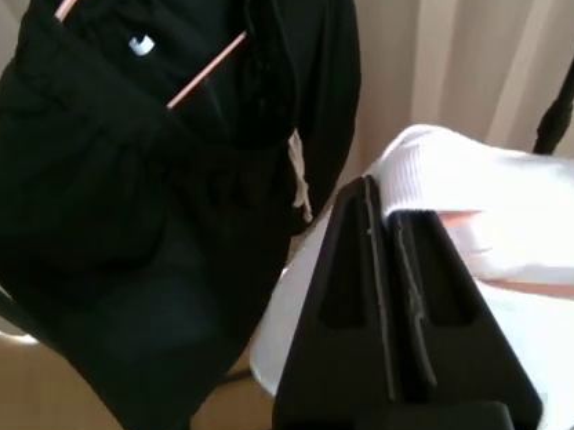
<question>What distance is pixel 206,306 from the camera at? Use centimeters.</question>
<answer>~47.2 cm.</answer>
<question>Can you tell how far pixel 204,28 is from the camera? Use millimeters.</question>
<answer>~388 mm.</answer>
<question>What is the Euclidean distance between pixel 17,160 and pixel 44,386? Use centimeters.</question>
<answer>~123.0 cm.</answer>
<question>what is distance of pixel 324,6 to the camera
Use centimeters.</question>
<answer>~44.8 cm.</answer>
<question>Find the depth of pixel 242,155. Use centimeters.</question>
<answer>~37.7 cm.</answer>
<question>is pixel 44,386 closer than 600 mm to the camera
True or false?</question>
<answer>False.</answer>
